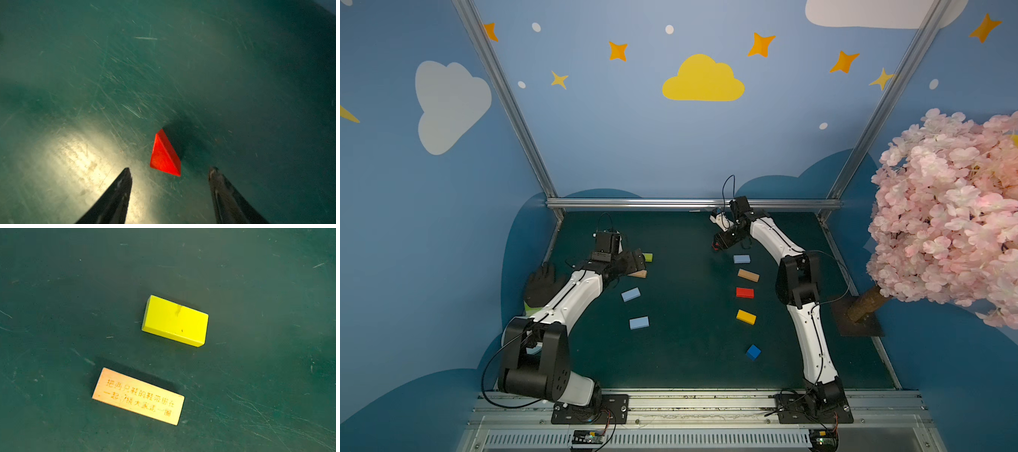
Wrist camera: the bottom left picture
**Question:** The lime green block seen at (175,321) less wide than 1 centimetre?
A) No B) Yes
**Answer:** A)

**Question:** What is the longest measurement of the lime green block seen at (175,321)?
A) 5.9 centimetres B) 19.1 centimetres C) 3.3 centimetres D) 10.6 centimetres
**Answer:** A)

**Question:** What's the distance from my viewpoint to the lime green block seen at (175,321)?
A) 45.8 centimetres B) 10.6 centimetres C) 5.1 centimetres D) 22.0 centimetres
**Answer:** D)

